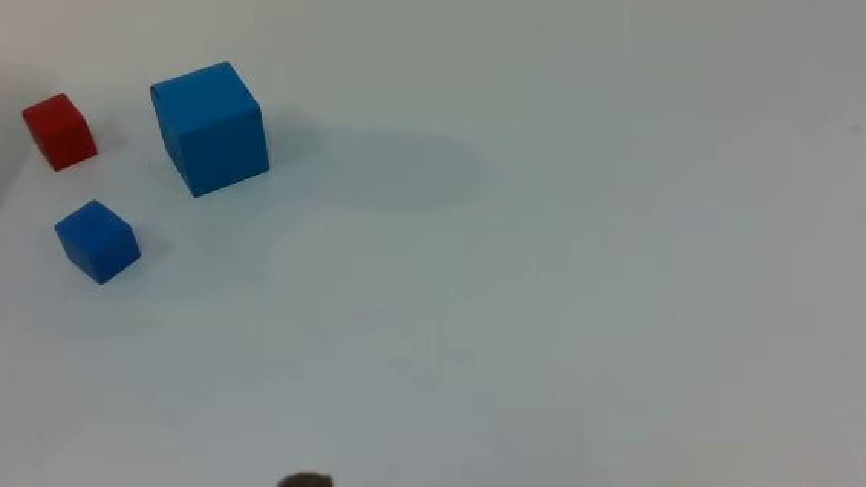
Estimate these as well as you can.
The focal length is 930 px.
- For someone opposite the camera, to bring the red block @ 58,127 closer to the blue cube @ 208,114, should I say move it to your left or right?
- left
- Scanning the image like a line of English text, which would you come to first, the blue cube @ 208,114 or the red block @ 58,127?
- the red block
